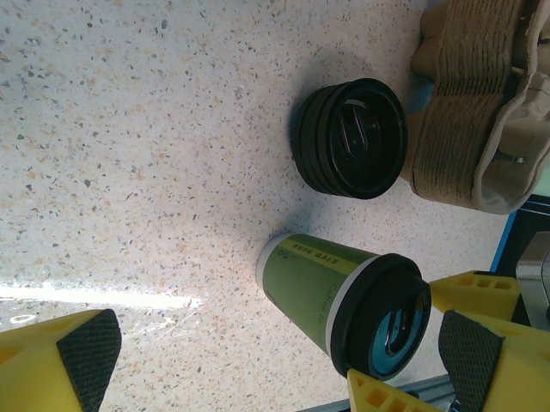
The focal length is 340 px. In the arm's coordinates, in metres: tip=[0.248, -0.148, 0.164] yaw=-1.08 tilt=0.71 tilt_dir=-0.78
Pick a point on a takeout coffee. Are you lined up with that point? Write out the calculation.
Takeout coffee: pixel (331, 296)
Going straight down, the gripper lands at: (124, 208)
Gap right in the image ≈ 0.090 m
Gap up in the image ≈ -0.052 m
Image right, in the arm's axes = (cos(yaw), sin(yaw)) = (cos(-1.08), sin(-1.08)) = (0.471, -0.882)
Image up, in the arm's axes = (-sin(yaw), cos(yaw)) = (0.882, 0.471)
Move = gap right · image right + gap up · image up = 0.090 · (0.471, -0.882) + (-0.052) · (0.882, 0.471) = (-0.003, -0.104) m
Goal = tip + move = (0.248, -0.148) + (-0.003, -0.104) = (0.245, -0.252) m
Distance to move = √((-0.003)² + (-0.104)²) = 0.104 m
Lined up (within 0.02 m)? 0.104 ≥ 0.02, so no
